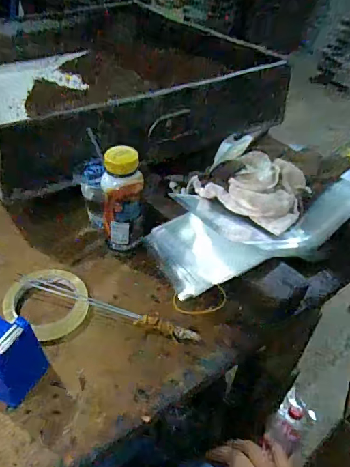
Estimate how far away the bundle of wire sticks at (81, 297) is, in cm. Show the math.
Edges: (2, 305), (199, 339)
Actual span ≈ 23.5 cm
Span in pixels = √((199 - 2)² + (339 - 305)²) = 200 px
Focal length ≈ 410 px
Distance = focal length · actual span / span in pixels = 410 · 23.5 / 200 = 48.2 cm
